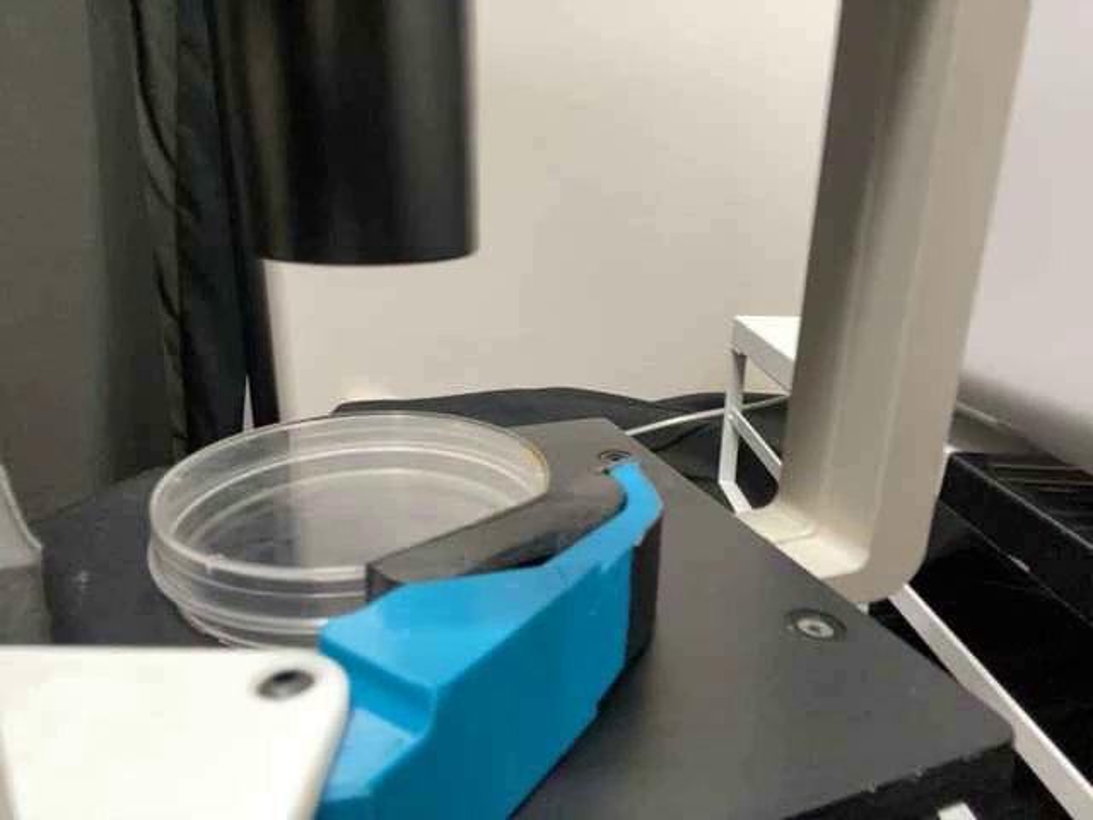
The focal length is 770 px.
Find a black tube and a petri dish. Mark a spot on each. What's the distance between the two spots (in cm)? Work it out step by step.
Black tube: pixel (347, 94), depth ~ 12.2 cm
Petri dish: pixel (328, 477), depth ~ 20.4 cm
Gap across the image ~ 7.3 cm
Depth gap = 20.4 - 12.2 = 8.2 cm
Straight-line distance = sqrt(gap across the image**2 + depth gap**2) = sqrt(7.3**2 + 8.2**2) = 11.0 cm
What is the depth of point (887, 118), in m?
0.192
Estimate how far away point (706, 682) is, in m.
0.152
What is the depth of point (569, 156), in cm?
97.6
